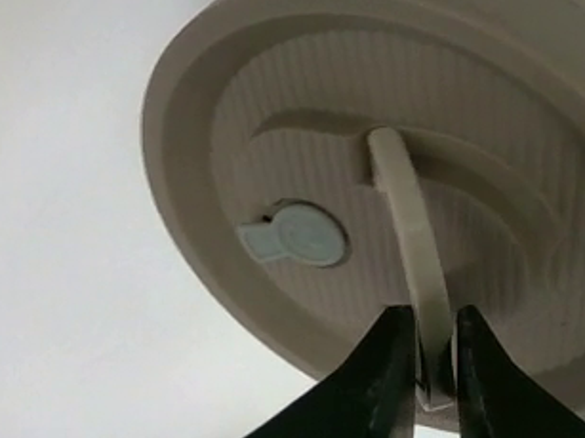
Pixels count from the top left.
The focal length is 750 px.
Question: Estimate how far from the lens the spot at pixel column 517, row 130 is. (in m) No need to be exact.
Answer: I'd estimate 0.12m.

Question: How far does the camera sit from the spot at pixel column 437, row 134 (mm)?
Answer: Depth: 125mm.

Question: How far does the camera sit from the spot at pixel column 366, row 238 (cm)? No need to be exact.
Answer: Estimated at 15cm.

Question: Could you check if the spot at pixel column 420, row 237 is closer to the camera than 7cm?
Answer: No.

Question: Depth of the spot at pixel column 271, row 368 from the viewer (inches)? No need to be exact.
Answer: 13in, roughly.

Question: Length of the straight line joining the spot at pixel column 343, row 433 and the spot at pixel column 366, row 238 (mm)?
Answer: Around 66mm, point to point.

